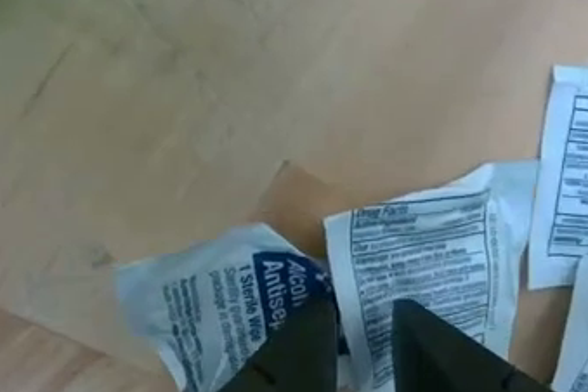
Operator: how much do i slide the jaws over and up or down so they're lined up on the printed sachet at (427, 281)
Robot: right 0.5 inches, then up 0.1 inches
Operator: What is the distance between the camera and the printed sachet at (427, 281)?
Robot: 4.7 inches
